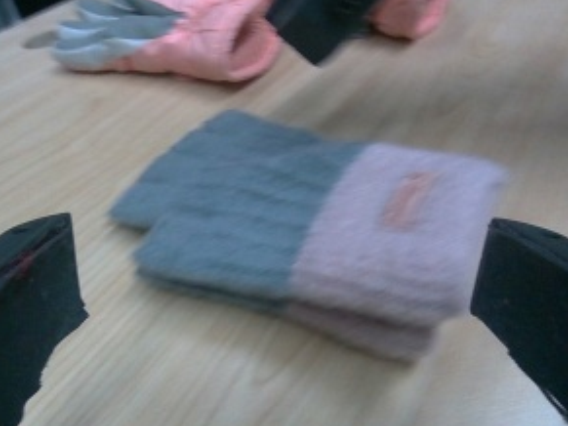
Estimate the real-world distance between the glove at (291,231) and the spot at pixel (285,133). I need it in m.
0.091 m
Give me the depth of the glove at (291,231). I need it in m.
0.156 m
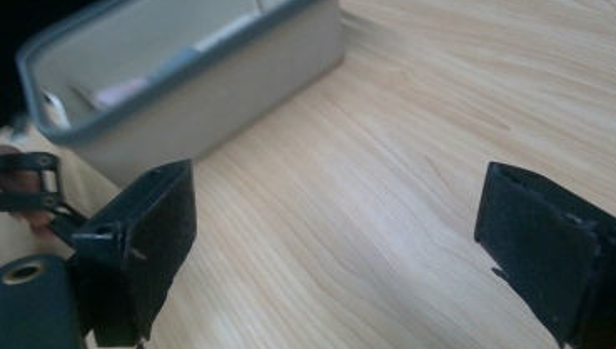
Estimate the real-world distance between the spot at pixel (368,333) and the spot at pixel (334,117). I need it in m.
0.173 m
Give me the depth of the bin at (197,57). I need it in m.
0.249 m
